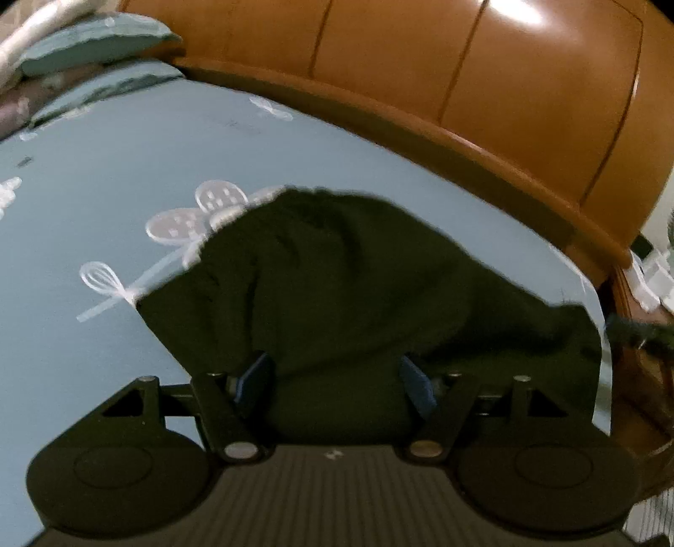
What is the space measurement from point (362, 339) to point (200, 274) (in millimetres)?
112

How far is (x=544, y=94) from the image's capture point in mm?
304

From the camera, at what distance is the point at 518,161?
1.231 ft

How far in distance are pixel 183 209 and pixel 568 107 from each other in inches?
19.91

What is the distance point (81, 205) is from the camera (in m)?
0.248

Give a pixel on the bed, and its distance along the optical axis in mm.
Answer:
(127, 168), 308 mm

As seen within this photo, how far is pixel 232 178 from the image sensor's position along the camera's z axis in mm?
331

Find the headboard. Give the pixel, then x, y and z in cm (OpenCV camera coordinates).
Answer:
(464,84), at (19.3, -29.3, 36.5)

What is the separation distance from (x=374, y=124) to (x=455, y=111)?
135 mm

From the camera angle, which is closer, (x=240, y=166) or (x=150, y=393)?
(x=150, y=393)

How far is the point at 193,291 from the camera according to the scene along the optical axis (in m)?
0.184

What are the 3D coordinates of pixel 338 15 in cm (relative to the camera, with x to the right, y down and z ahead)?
(1.0, -46.7, 39.8)

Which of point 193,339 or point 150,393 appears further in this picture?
point 193,339

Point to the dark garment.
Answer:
(337,274)

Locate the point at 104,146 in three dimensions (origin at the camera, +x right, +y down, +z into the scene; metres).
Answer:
(-0.339, -0.203, 0.338)

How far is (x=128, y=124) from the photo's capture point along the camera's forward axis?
0.397 meters

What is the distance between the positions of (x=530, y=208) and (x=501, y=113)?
147 mm

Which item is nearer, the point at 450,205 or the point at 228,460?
the point at 228,460

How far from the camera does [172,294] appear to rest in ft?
0.595

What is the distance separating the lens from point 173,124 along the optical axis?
0.412 m
